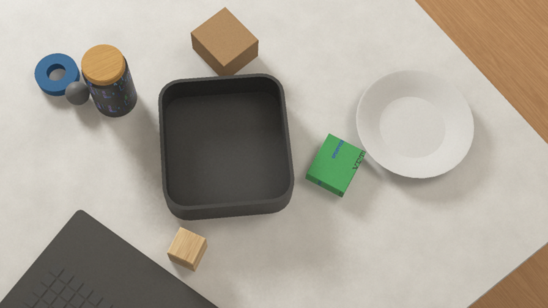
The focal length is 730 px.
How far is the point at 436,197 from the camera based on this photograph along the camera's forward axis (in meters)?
1.204

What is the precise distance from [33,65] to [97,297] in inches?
16.70

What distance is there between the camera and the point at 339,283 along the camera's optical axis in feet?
3.760

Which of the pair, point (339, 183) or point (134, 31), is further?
point (134, 31)

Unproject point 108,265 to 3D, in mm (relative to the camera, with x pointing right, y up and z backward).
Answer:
(-255, -172, -1130)

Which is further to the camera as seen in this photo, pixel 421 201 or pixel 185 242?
pixel 421 201

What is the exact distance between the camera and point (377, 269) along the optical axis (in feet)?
3.794

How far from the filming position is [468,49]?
208.5 centimetres

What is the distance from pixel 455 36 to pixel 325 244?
1.134 m

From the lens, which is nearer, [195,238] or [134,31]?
[195,238]

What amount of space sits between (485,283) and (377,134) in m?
0.294

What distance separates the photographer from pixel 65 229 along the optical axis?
1.147m

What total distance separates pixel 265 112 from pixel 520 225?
45.7cm

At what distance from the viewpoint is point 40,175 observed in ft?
3.902

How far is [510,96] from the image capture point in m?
2.037

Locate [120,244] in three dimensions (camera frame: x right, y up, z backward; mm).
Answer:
(-238, -141, -1142)

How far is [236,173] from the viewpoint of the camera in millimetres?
1201
